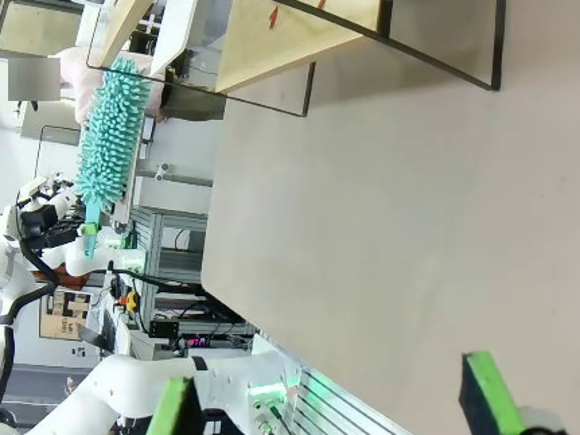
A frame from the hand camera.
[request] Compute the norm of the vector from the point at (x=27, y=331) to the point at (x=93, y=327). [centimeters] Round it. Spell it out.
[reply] two hundred fifty-eight centimetres
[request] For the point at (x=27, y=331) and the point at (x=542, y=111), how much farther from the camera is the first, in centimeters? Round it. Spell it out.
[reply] four hundred thirty-three centimetres
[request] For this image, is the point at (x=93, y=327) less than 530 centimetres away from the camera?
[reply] yes
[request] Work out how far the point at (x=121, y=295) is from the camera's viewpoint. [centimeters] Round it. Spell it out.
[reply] two hundred forty-four centimetres
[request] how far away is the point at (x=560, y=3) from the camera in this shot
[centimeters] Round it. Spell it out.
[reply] thirty-eight centimetres
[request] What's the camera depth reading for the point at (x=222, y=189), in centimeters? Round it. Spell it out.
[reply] one hundred ten centimetres
